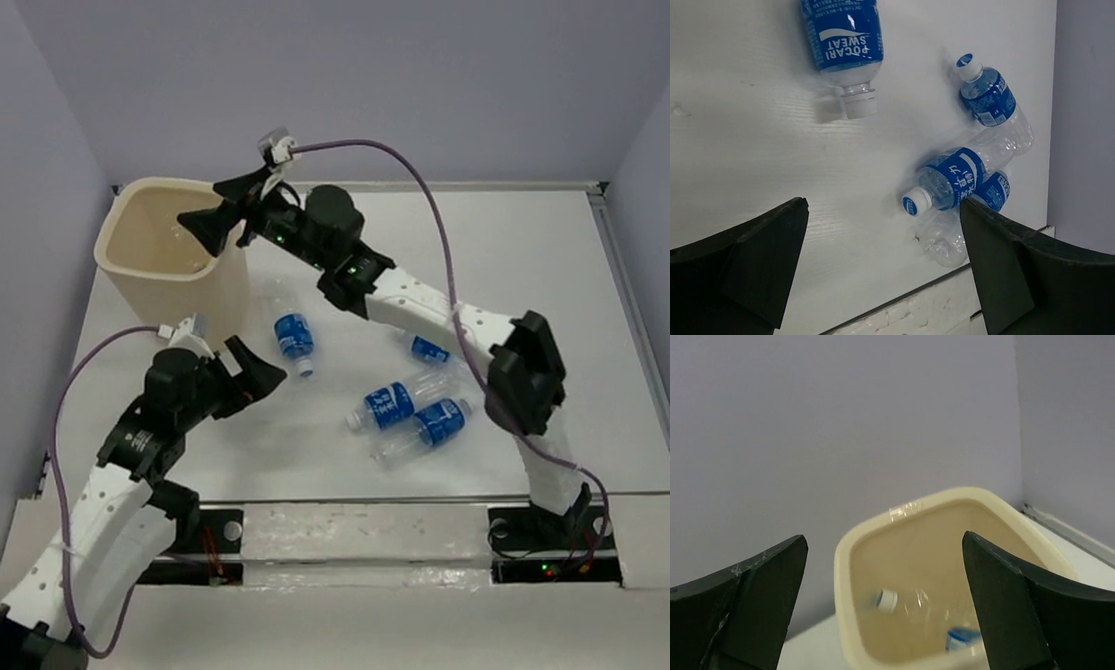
Depth comparison of pixel x=1094, y=373 and pixel x=1059, y=489: the farther is pixel x=1059, y=489.
In this image, pixel x=909, y=497 is behind pixel x=718, y=418 by roughly 18.1cm.
Measured from the camera, pixel x=922, y=601 is 41.1cm away.
Straight-line distance, pixel x=1094, y=373 to pixel x=1059, y=489: 23.6cm.
